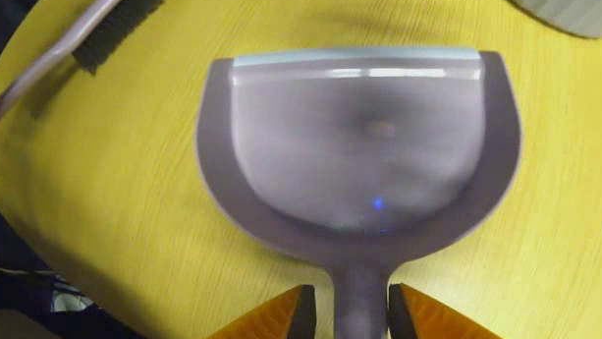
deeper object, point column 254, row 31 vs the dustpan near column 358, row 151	point column 254, row 31
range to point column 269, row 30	0.221 meters
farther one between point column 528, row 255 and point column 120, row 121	point column 120, row 121
